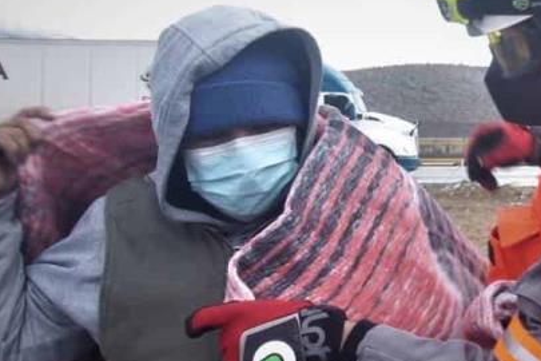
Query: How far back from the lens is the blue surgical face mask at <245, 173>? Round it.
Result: approx. 1.4 m
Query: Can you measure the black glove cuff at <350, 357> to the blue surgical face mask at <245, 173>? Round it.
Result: approx. 0.3 m
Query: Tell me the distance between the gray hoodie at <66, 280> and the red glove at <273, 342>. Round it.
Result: approx. 0.3 m
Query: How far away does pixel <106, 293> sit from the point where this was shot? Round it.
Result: approx. 1.3 m
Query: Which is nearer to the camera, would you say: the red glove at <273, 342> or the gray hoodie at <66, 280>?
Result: the red glove
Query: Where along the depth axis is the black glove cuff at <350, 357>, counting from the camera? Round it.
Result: approx. 1.2 m
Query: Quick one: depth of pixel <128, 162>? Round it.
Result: approx. 1.5 m
